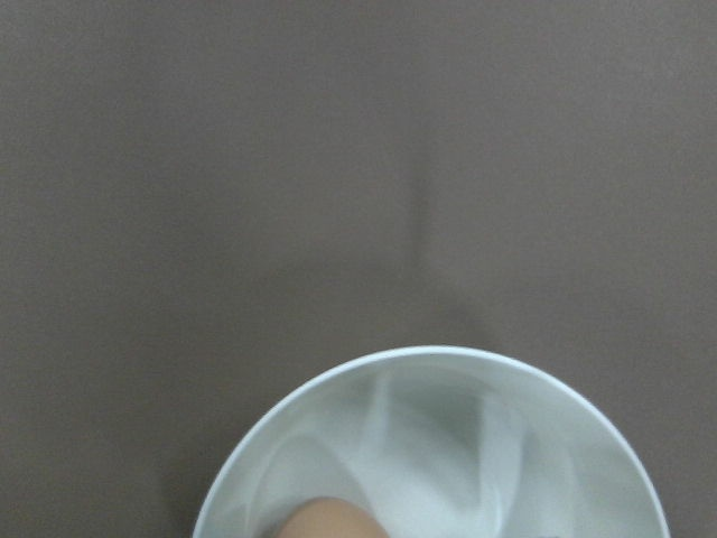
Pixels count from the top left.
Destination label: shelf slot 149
Q1. What's the z-distance of point (530,76) from the camera?
A1. 177 mm from the camera.

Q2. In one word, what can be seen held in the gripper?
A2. Nothing

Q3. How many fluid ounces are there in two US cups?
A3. 16 fluid ounces

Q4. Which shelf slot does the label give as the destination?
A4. The label gives shelf slot 149.

Q5. what depth is the egg at (326,520) at
A5. The depth is 156 mm.

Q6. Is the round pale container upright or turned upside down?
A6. Upright, open side up

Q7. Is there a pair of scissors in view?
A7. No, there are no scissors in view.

